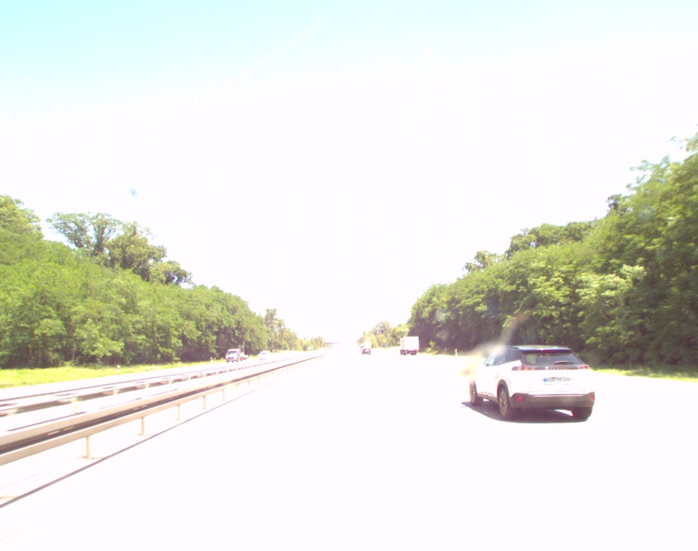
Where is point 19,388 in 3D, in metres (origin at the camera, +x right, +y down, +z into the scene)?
(-23.24, 7.97, 35.04)

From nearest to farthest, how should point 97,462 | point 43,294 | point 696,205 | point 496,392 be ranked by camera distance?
1. point 97,462
2. point 496,392
3. point 696,205
4. point 43,294

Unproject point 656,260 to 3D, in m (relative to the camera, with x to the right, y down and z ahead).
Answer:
(19.48, -0.71, 33.34)

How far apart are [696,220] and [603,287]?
7.60 m

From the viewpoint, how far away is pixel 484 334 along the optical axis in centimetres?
7363

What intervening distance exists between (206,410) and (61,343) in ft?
196

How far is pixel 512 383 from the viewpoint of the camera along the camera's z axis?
9969 millimetres

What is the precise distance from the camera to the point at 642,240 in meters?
33.8

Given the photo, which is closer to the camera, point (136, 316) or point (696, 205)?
point (696, 205)

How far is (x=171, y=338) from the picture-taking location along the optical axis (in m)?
76.7

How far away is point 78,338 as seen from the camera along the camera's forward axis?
6229 centimetres

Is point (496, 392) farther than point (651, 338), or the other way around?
point (651, 338)

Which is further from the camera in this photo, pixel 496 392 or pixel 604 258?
pixel 604 258

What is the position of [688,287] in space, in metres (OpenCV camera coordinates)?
(18.93, 0.86, 29.19)

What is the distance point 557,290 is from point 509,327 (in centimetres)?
779

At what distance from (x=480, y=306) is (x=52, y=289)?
53.1m

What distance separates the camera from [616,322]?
103 ft

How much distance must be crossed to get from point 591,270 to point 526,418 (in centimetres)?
3958

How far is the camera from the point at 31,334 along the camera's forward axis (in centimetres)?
5793

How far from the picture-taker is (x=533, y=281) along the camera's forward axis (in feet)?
182

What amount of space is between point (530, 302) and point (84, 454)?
55.6 metres

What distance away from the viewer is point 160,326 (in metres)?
74.2

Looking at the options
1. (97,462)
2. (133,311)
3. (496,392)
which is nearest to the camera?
(97,462)
